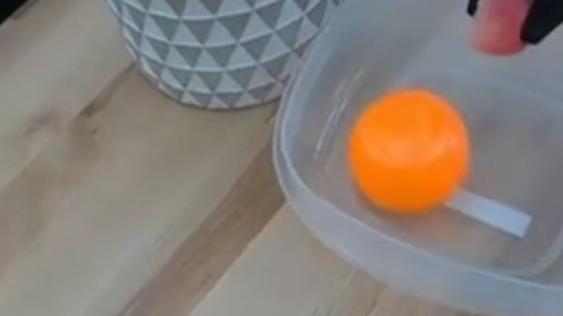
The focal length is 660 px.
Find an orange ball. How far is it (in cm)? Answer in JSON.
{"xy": [408, 149], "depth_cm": 28.1}
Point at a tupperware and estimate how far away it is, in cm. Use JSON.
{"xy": [506, 139], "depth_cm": 32.8}
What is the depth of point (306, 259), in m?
0.320
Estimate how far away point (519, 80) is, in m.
0.342
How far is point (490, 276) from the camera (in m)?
0.249
